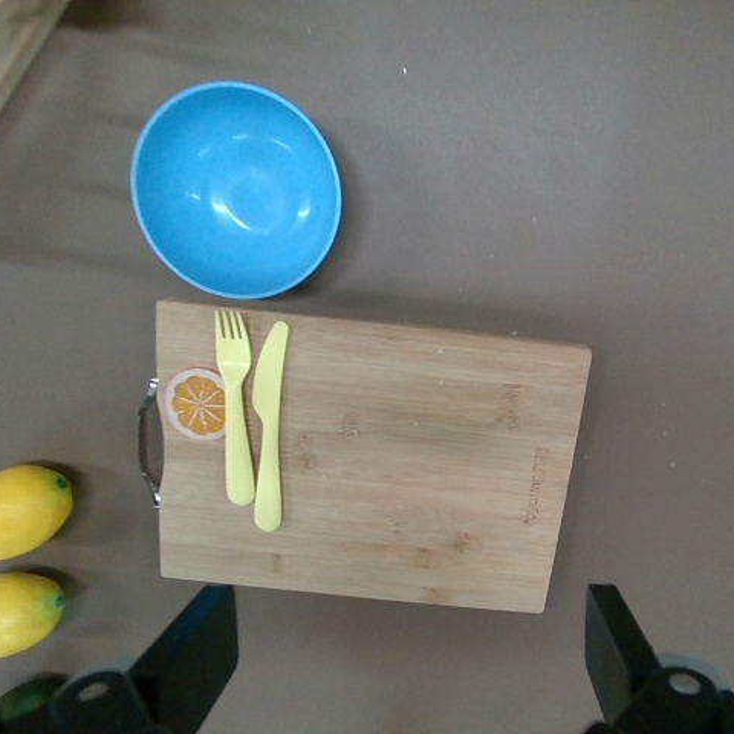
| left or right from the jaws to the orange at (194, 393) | left |
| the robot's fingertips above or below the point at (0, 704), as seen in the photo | above |
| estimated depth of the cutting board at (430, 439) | 0.467 meters |
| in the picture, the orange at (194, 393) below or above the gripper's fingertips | above |
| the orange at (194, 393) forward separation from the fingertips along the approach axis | 0.288 meters |
